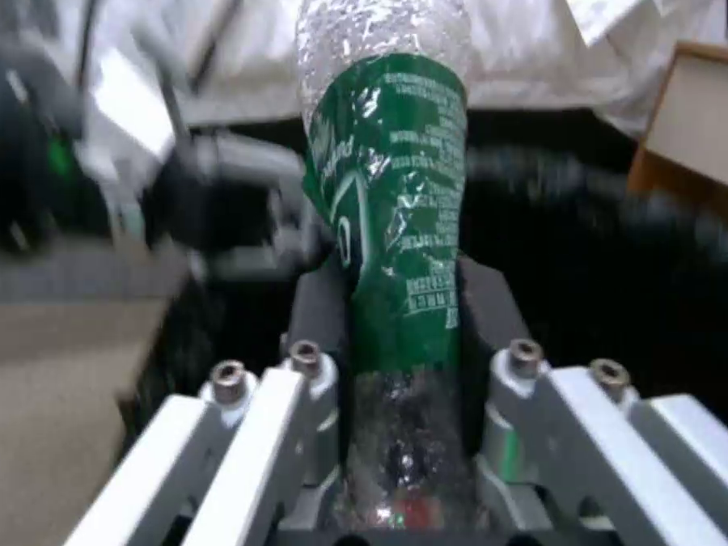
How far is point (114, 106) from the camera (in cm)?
15.8

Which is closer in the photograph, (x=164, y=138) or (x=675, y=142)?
(x=164, y=138)

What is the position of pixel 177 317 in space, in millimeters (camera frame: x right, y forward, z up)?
(-93, 194, -17)

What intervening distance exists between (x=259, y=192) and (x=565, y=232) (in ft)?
0.477

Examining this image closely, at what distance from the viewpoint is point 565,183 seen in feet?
0.630

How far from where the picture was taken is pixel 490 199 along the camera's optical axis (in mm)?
205

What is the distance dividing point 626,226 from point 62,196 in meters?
0.236

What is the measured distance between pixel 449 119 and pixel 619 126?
1.002 meters

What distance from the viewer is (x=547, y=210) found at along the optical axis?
19.5 centimetres

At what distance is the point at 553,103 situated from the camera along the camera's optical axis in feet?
2.620

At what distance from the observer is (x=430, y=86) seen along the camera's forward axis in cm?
10.9

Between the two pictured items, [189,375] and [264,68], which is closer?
[189,375]

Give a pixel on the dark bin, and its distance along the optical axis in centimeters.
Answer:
(614,306), 18.5 centimeters

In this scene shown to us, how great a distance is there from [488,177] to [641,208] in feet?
0.220

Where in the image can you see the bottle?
[387,193]

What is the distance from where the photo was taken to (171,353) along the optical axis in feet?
0.612

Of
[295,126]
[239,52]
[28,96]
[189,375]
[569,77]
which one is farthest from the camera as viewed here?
[569,77]

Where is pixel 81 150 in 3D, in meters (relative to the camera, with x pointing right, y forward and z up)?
(-0.112, 0.154, 0.036)

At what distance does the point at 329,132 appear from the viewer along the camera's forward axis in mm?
112
